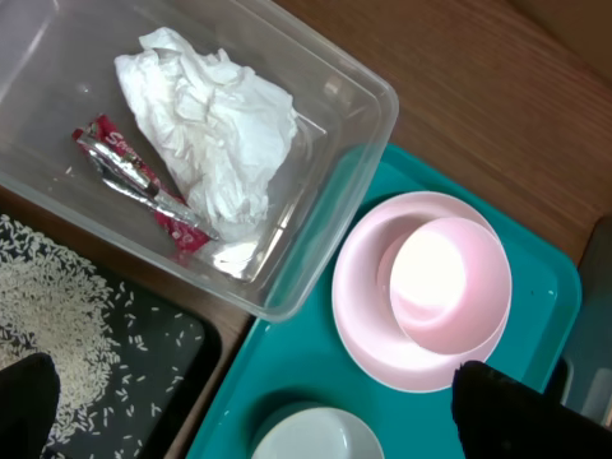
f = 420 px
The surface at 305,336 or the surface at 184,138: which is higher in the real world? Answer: the surface at 184,138
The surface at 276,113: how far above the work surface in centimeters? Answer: approximately 3.1 cm
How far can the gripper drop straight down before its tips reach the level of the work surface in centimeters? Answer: approximately 27.0 cm
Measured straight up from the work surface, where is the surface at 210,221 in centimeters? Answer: approximately 3.9 cm
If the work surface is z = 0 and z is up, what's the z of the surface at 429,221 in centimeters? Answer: approximately 1.8 cm
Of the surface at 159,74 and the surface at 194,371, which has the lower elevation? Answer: the surface at 194,371
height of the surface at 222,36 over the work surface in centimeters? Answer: approximately 2.3 cm
